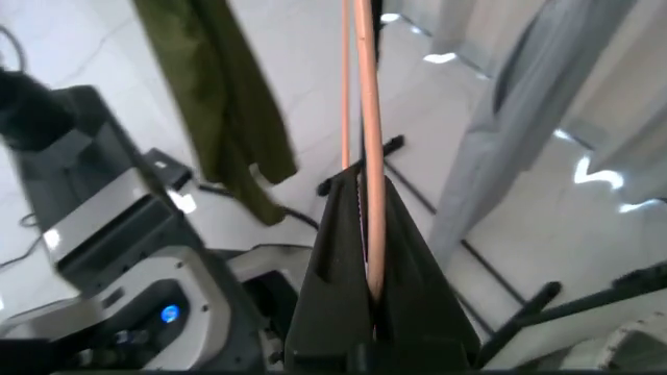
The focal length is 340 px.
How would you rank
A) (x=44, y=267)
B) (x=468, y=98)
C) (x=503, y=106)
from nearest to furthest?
(x=503, y=106) → (x=44, y=267) → (x=468, y=98)

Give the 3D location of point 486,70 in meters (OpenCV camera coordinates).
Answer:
(0.664, -0.508, 1.445)

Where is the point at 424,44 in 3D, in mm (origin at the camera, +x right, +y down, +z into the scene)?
(435, -680, 1585)

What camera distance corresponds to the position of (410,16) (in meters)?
1.650

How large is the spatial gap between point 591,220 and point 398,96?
850 millimetres

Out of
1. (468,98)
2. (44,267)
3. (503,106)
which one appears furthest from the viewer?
(468,98)

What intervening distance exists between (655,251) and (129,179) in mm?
1492

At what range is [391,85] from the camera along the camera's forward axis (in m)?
1.480

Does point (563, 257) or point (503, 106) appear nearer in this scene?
point (503, 106)

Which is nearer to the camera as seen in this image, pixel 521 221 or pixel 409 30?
pixel 521 221

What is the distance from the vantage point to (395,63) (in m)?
1.544

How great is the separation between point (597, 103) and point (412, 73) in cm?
70.0

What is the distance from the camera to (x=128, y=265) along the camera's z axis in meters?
0.390

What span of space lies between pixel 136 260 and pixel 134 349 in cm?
9.7

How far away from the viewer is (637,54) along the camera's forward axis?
957 mm

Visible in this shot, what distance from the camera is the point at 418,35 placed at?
1.615m

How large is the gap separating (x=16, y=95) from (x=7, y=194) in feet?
3.931

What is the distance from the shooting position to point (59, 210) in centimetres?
41.2

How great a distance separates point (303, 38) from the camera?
1667 millimetres

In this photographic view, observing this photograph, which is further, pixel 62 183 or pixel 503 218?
pixel 503 218

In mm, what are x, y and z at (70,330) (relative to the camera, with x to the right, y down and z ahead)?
(-256, 140, 321)

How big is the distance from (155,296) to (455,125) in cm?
126.1

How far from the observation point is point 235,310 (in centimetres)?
33.6
